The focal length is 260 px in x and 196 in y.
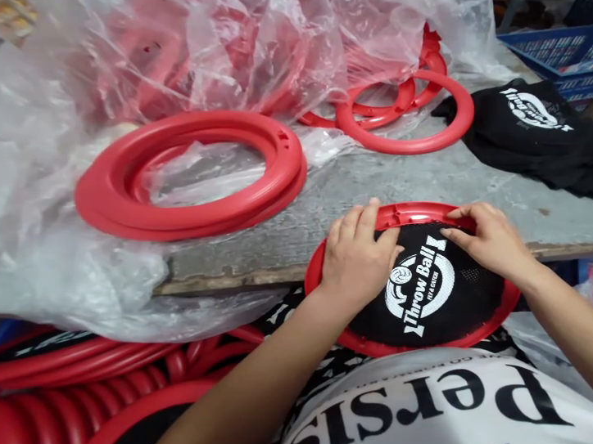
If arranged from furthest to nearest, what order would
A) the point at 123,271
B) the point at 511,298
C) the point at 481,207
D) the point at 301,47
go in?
the point at 301,47
the point at 123,271
the point at 511,298
the point at 481,207

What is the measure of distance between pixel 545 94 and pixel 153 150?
153.6cm

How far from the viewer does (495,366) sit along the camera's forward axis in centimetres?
17.8

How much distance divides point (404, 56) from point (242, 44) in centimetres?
30.6

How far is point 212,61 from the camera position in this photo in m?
0.50

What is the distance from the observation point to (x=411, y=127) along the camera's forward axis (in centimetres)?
49.8

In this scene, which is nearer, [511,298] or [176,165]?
[511,298]

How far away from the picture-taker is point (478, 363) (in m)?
0.19

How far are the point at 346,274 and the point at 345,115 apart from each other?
44.4 centimetres

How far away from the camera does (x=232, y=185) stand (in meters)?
0.50

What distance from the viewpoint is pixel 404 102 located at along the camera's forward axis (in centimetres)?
51.0

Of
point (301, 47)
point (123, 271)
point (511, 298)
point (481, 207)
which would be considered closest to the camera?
point (481, 207)

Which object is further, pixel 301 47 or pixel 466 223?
pixel 301 47

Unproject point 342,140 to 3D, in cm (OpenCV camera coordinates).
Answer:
(8.6, -20.8, 49.4)

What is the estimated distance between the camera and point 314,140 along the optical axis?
0.52 meters

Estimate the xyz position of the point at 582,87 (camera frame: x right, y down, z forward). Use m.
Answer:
(1.311, -0.857, 0.804)

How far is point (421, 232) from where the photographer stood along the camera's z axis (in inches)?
12.28

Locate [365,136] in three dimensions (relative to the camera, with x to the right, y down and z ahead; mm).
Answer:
(131, -224, 492)

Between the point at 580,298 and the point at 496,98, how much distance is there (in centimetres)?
49.0

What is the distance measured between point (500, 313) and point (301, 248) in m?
0.31

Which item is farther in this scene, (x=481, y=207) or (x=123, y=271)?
(x=123, y=271)

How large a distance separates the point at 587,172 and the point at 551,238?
18.2 cm

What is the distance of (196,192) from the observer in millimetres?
516
